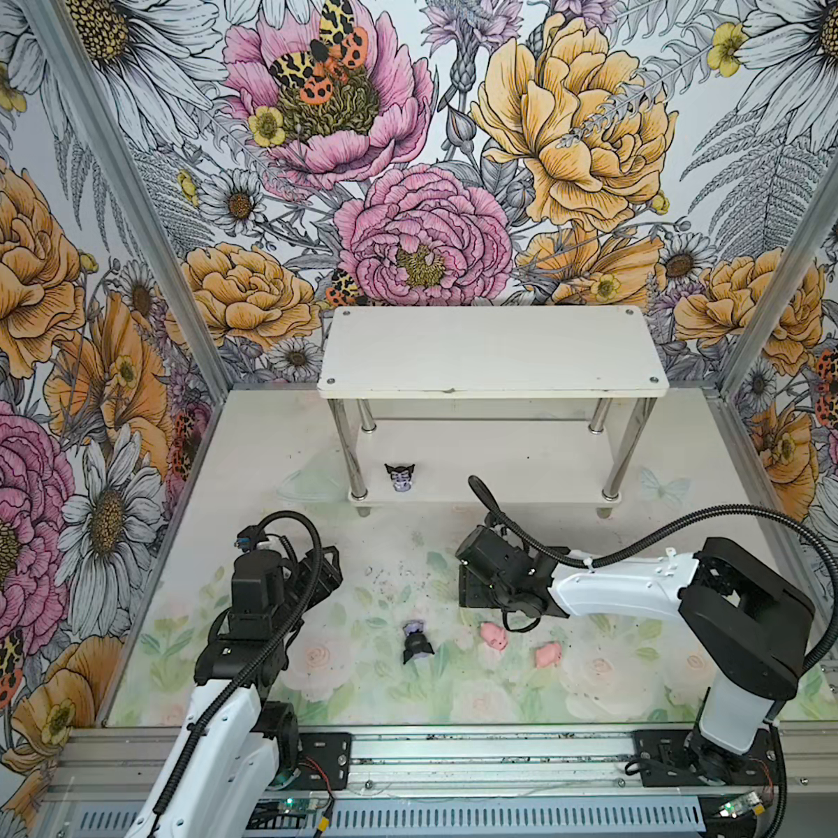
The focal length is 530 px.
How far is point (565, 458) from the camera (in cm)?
102.5
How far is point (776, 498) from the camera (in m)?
1.106
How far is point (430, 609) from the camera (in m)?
0.897
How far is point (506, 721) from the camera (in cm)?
78.9
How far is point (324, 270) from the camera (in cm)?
103.6
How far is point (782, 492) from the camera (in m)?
1.100
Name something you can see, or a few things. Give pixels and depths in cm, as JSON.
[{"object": "purple black-eared figure toy", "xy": [401, 477], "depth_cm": 92.7}, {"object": "black purple figure toy", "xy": [415, 643], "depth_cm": 83.8}, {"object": "aluminium base rail", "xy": [436, 759], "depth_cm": 76.7}, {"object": "white two-tier shelf", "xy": [436, 406], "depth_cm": 117.7}]
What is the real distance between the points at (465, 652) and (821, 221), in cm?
97.5
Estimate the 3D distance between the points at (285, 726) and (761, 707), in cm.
55.1
